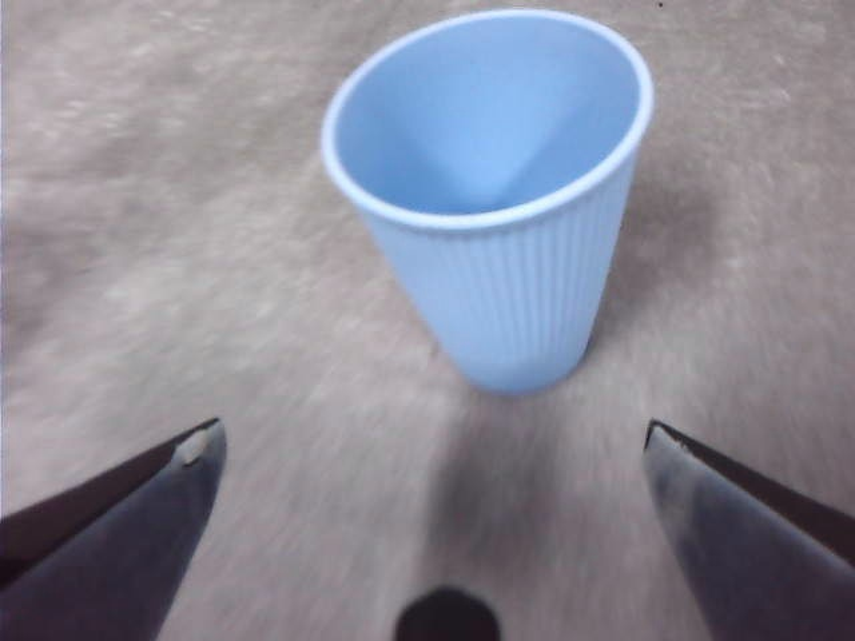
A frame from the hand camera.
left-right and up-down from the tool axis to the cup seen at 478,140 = right: 1.3 centimetres; up: 5.6 centimetres
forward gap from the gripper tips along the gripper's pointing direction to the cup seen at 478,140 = 8.5 centimetres
